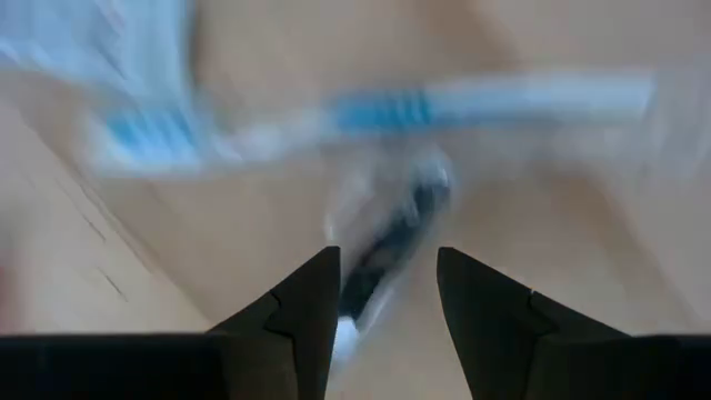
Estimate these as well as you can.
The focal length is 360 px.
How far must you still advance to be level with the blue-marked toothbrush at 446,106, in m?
Close to 0.016 m.

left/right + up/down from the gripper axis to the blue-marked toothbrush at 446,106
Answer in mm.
Shift 16 mm to the right and 46 mm up.

